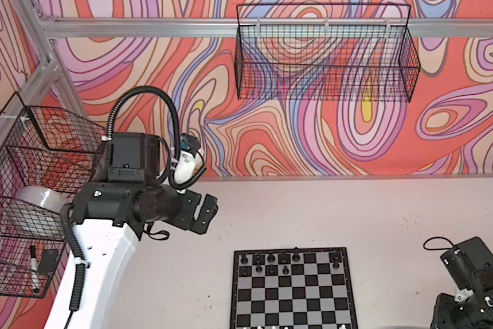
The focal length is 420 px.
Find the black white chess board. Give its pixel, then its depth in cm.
(288, 305), 95.6 cm
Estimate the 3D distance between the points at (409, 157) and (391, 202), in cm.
15.1
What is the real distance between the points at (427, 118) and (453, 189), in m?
0.264
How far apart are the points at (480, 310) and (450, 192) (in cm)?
74.1
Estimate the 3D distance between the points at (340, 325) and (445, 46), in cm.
69.5
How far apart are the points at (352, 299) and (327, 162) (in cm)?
45.1
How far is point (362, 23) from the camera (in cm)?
90.8
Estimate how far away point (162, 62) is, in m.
1.002
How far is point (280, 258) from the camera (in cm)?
103.3
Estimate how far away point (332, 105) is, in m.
1.114
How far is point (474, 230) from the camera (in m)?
1.128
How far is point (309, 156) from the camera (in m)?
1.229
